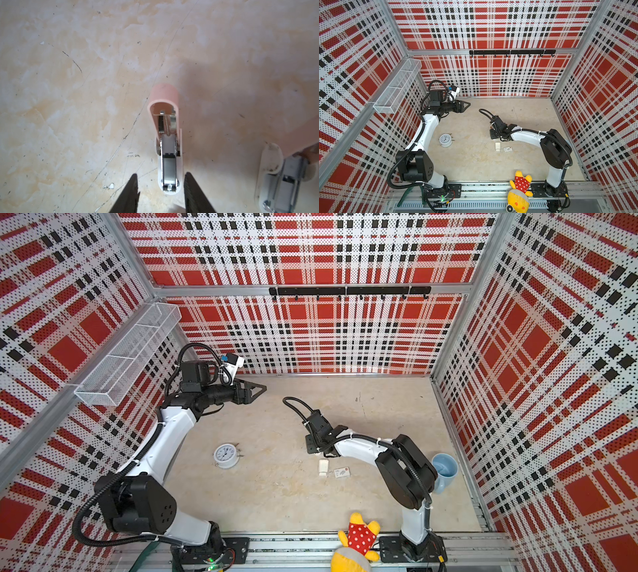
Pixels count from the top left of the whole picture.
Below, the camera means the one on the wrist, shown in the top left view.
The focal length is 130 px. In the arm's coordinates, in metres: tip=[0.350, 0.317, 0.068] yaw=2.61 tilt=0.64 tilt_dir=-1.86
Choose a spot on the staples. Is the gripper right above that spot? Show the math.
Staples: pixel (169, 169)
Where the gripper would land: (164, 168)
Gap right in the image ≈ 0.005 m
Gap up in the image ≈ -0.001 m
Image right, in the arm's axes = (cos(yaw), sin(yaw)) = (cos(2.61), sin(2.61)) = (-0.862, 0.507)
Image up, in the arm's axes = (-sin(yaw), cos(yaw)) = (-0.507, -0.862)
Move = gap right × image right + gap up × image up = 0.005 × (-0.862, 0.507) + (-0.001) × (-0.507, -0.862) = (-0.004, 0.003) m
Target = tip + move = (0.350, 0.317) + (-0.004, 0.003) = (0.346, 0.320) m
Length of the move = √((-0.004)² + 0.003²) = 0.005 m
Lined up (within 0.02 m)? 0.005 < 0.02, so yes
